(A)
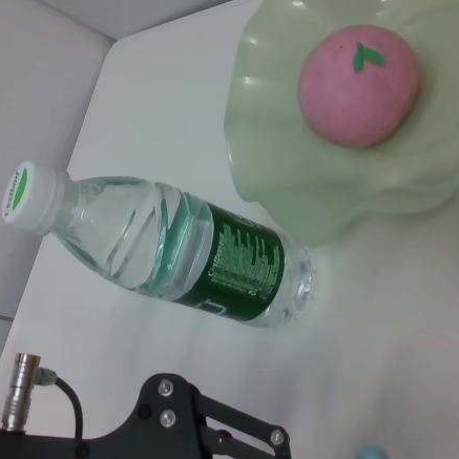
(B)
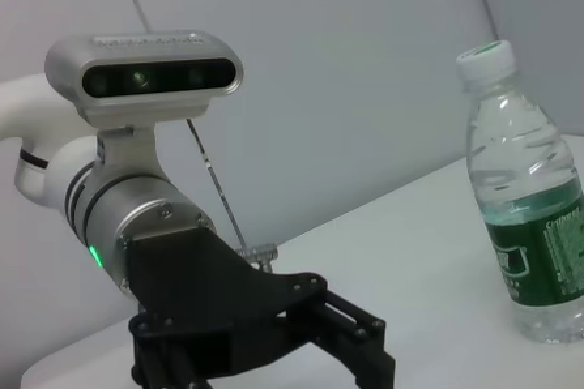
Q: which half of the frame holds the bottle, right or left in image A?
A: Left
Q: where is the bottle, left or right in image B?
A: Right
